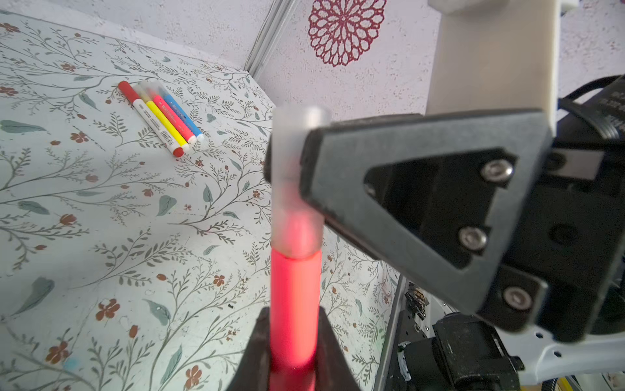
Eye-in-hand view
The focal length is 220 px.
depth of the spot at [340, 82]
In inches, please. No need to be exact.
24 in

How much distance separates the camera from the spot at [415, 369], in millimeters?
335 mm

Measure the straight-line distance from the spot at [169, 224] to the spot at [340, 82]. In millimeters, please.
561 mm

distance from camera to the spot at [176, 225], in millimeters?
278 mm

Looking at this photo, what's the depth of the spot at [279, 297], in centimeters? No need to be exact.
6 cm

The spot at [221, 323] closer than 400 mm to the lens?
Yes

